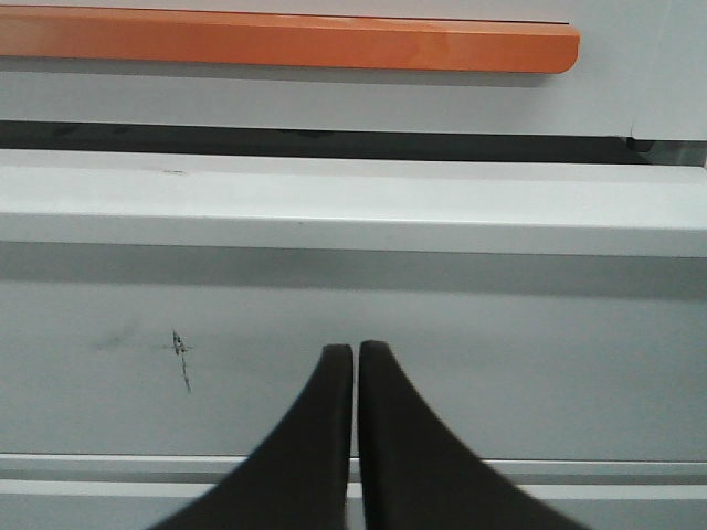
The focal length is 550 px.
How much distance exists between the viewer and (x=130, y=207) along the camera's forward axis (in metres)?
0.27

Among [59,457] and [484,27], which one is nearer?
[484,27]

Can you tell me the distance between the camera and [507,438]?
35.2cm

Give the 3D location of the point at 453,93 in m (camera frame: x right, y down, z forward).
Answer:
(0.057, -0.087, 0.312)

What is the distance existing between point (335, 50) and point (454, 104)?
0.243 ft

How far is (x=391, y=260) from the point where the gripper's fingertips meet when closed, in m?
0.14

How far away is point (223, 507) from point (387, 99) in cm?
27.2

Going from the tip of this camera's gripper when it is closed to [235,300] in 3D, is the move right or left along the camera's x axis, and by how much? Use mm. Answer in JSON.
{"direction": "left", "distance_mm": 58}

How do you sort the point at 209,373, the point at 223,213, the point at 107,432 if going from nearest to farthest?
1. the point at 223,213
2. the point at 209,373
3. the point at 107,432

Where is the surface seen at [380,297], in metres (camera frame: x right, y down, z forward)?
(0.014, 0.026, 0.275)

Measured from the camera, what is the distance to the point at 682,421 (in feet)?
0.98

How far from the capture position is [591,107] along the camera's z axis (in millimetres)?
322

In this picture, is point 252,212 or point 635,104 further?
point 635,104

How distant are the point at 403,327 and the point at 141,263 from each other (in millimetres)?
134

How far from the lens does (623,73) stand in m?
0.31

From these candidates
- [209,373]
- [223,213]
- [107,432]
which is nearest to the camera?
[223,213]

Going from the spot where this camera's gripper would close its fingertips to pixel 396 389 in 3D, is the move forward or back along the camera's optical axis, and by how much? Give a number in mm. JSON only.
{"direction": "back", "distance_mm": 25}

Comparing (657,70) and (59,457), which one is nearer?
(657,70)

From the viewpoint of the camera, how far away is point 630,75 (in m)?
0.31

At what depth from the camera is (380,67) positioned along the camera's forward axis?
300 millimetres

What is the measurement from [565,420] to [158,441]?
0.25 meters

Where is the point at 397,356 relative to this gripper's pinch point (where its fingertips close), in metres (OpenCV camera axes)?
(0.025, 0.032, 0.190)

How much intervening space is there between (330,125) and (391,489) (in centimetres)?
27.1

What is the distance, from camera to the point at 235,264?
252 millimetres

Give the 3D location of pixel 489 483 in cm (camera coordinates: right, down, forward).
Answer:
(1.7, 2.9, 6.9)

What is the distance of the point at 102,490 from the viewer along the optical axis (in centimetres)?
37.7

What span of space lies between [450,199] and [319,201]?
0.221ft
